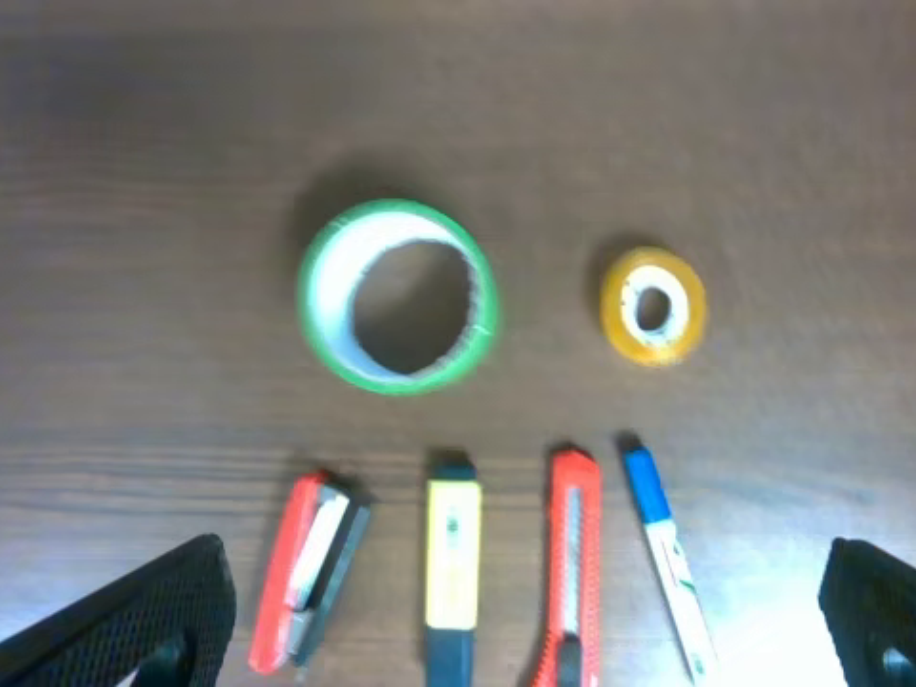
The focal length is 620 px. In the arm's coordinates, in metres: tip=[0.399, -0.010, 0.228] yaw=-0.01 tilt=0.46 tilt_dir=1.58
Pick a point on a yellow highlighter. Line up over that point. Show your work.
Yellow highlighter: at (455, 495)
Going straight down, the gripper lands at: (538, 422)
Gap right in the picture ≈ -0.043 m
Gap up in the picture ≈ -0.036 m
Picture right, in the arm's axes = (cos(yaw), sin(yaw)) = (cos(-0.01), sin(-0.01)) = (1.000, -0.010)
Picture up, in the arm's axes = (-sin(yaw), cos(yaw)) = (0.010, 1.000)
Move = gap right * picture right + gap up * picture up = -0.043 * (1.000, -0.010) + (-0.036) * (0.010, 1.000) = (-0.043, -0.036) m
Target = tip + move = (0.399, -0.010) + (-0.043, -0.036) = (0.356, -0.046) m
Length of the move = sqrt((-0.043)^2 + (-0.036)^2) = 0.056 m
Lined up to begin with (within 0.02 m)? 0.056 >= 0.02, so no
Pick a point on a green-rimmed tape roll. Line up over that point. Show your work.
Green-rimmed tape roll: at (382, 226)
Going straight down, the gripper lands at: (538, 422)
Gap right in the picture ≈ -0.076 m
Gap up in the picture ≈ 0.098 m
Picture right, in the arm's axes = (cos(yaw), sin(yaw)) = (cos(-0.01), sin(-0.01)) = (1.000, -0.010)
Picture up, in the arm's axes = (-sin(yaw), cos(yaw)) = (0.010, 1.000)
Move = gap right * picture right + gap up * picture up = -0.076 * (1.000, -0.010) + 0.098 * (0.010, 1.000) = (-0.075, 0.099) m
Target = tip + move = (0.399, -0.010) + (-0.075, 0.099) = (0.324, 0.089) m
Length of the move = sqrt((-0.075)^2 + 0.099^2) = 0.124 m
Lined up to begin with (within 0.02 m)? 0.124 >= 0.02, so no
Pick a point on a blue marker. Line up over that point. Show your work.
Blue marker: at (638, 458)
Going straight down, the gripper lands at: (538, 422)
Gap right in the picture ≈ 0.051 m
Gap up in the picture ≈ -0.017 m
Picture right, in the arm's axes = (cos(yaw), sin(yaw)) = (cos(-0.01), sin(-0.01)) = (1.000, -0.010)
Picture up, in the arm's axes = (-sin(yaw), cos(yaw)) = (0.010, 1.000)
Move = gap right * picture right + gap up * picture up = 0.051 * (1.000, -0.010) + (-0.017) * (0.010, 1.000) = (0.051, -0.018) m
Target = tip + move = (0.399, -0.010) + (0.051, -0.018) = (0.450, -0.028) m
Length of the move = sqrt(0.051^2 + (-0.018)^2) = 0.054 m
Lined up to begin with (within 0.02 m)? 0.054 >= 0.02, so no
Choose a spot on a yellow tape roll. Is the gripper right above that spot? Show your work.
Yellow tape roll: at (649, 268)
Going straight down, the gripper lands at: (538, 422)
Gap right in the picture ≈ 0.056 m
Gap up in the picture ≈ 0.081 m
Picture right, in the arm's axes = (cos(yaw), sin(yaw)) = (cos(-0.01), sin(-0.01)) = (1.000, -0.010)
Picture up, in the arm's axes = (-sin(yaw), cos(yaw)) = (0.010, 1.000)
Move = gap right * picture right + gap up * picture up = 0.056 * (1.000, -0.010) + 0.081 * (0.010, 1.000) = (0.057, 0.080) m
Target = tip + move = (0.399, -0.010) + (0.057, 0.080) = (0.456, 0.070) m
Length of the move = sqrt(0.057^2 + 0.080^2) = 0.098 m
Lined up (within 0.02 m)? 0.098 >= 0.02, so no
